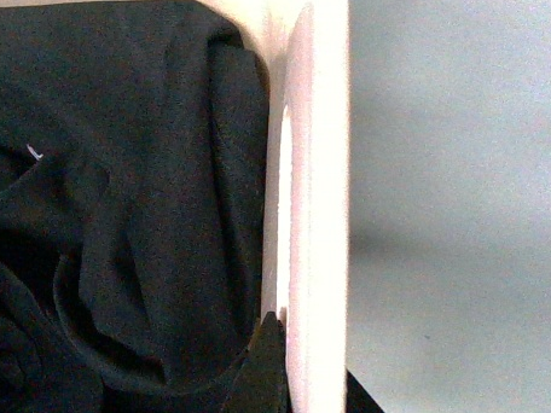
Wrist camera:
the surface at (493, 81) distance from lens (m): 0.326
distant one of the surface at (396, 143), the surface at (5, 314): surface at (396, 143)
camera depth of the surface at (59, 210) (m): 0.210
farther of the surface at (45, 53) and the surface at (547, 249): surface at (547, 249)
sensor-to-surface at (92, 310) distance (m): 0.178
